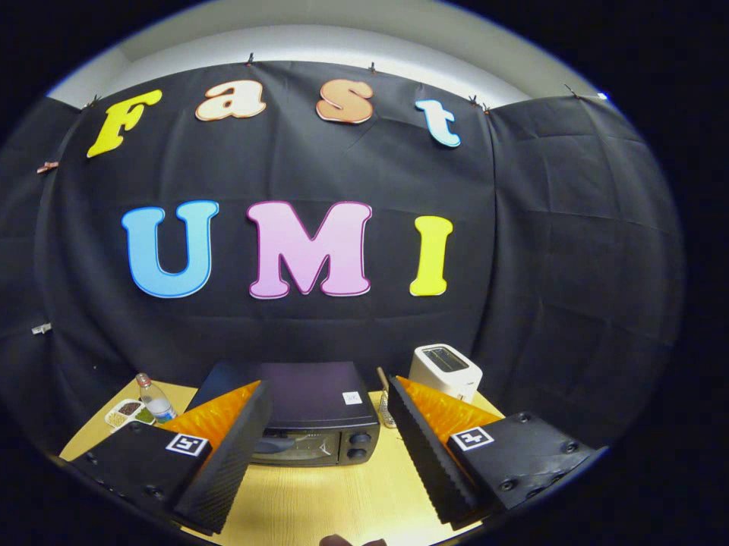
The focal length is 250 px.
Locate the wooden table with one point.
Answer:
(323, 500)

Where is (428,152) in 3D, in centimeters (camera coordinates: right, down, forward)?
(27.7, -55.7, 88.1)

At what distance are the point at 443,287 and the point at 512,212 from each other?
570 mm

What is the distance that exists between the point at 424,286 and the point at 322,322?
15.28 inches

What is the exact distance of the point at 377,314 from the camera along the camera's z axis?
82.6cm

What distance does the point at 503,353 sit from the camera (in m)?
1.003

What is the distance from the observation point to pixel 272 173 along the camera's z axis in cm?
67.7

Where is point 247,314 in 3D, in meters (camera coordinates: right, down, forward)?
(-0.355, 0.144, 0.688)

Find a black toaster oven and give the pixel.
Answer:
(315, 424)

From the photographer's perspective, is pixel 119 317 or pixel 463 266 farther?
pixel 463 266

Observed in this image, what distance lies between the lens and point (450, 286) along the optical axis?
36.95 inches

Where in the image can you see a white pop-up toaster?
(444, 370)

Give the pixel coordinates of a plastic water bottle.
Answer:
(156,398)

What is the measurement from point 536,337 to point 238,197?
133.3 cm

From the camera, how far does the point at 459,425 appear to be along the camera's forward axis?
0.269 ft

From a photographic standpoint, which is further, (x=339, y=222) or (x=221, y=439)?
(x=339, y=222)

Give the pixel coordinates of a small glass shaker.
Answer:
[387,416]

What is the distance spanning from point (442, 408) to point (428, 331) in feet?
2.802

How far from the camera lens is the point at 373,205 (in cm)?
80.0

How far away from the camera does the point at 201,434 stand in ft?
0.207

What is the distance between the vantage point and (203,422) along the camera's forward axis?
0.073 metres

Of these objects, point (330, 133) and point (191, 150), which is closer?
point (191, 150)
